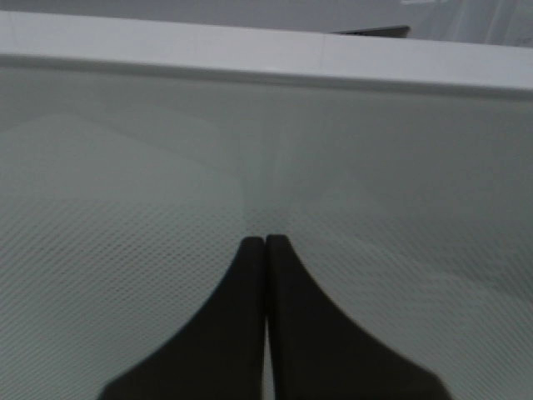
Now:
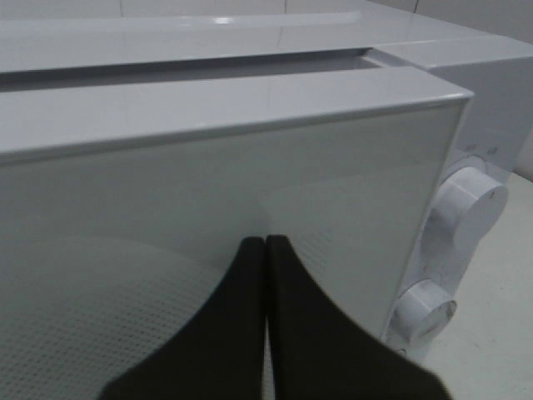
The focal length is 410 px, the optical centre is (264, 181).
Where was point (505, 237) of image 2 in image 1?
out of view
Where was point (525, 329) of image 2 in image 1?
out of view
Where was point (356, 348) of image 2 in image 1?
on the gripper
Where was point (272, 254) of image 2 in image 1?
on the gripper
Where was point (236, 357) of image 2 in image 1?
on the gripper
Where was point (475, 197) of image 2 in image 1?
out of view
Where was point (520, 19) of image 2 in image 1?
out of view
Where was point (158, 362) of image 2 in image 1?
on the gripper
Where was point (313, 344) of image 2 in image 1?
on the gripper
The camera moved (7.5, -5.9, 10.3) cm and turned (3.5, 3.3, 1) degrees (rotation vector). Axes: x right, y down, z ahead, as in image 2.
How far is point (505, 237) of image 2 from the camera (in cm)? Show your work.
Match in image 1: out of view, so can't triangulate
Depth ≈ 47.2 cm
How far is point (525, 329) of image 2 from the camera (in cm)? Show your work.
Match in image 1: out of view, so can't triangulate
Depth ≈ 36.1 cm
